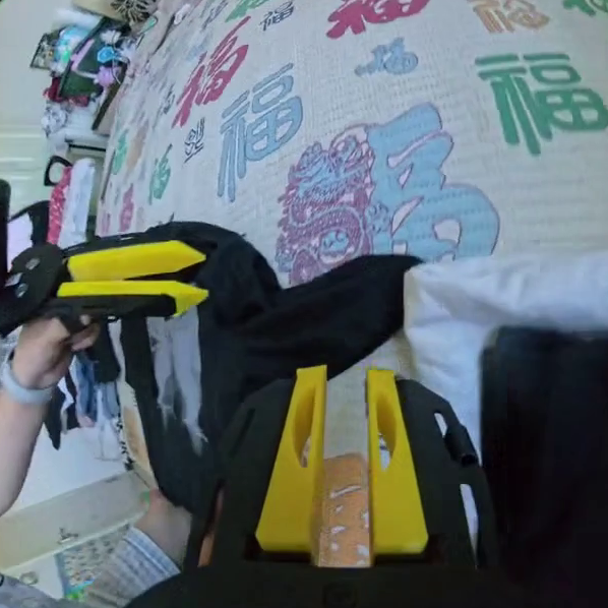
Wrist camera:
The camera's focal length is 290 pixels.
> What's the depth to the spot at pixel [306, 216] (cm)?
It's 25.5 centimeters away.
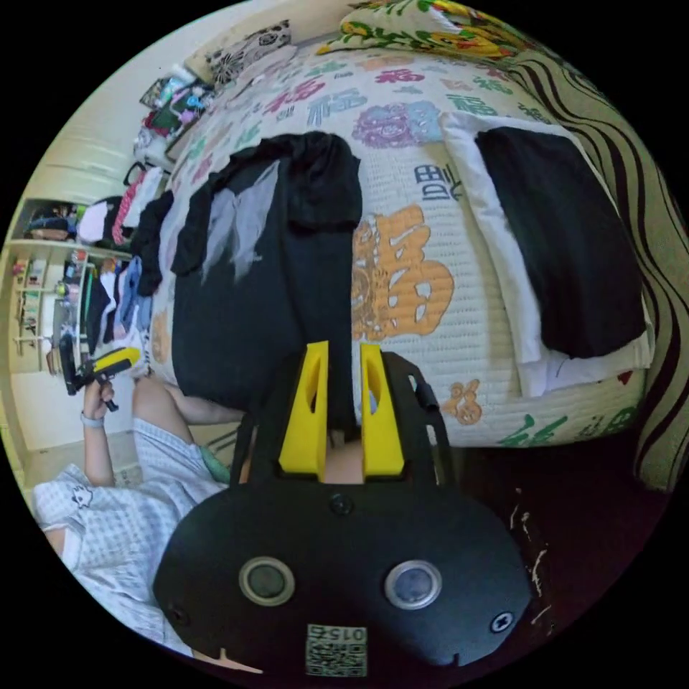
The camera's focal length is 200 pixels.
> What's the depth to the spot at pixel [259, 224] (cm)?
It's 29.5 centimeters away.
